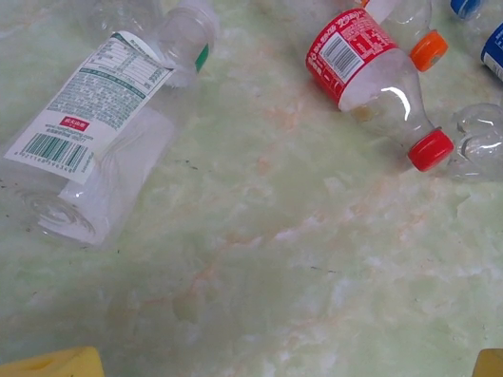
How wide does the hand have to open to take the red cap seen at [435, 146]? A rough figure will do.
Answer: 2 centimetres
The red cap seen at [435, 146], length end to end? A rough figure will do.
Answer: 3 centimetres
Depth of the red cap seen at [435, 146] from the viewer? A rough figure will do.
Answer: 26 centimetres
